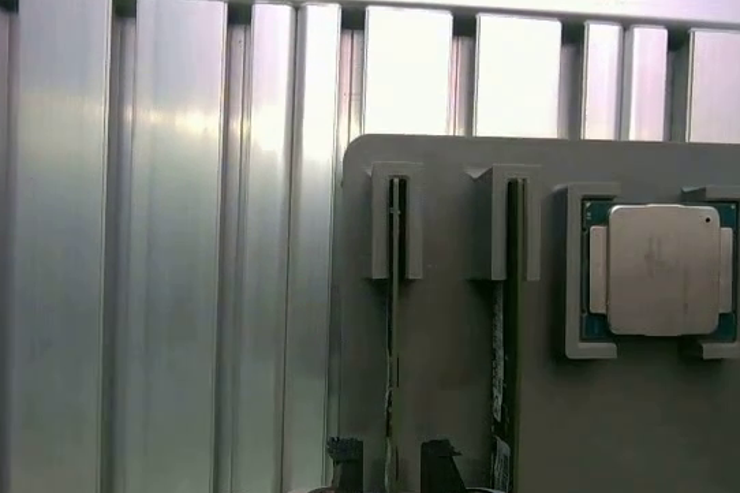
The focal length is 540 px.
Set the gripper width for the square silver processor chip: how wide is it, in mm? 38 mm
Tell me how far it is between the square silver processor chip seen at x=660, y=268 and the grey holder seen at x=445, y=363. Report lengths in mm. 77 mm
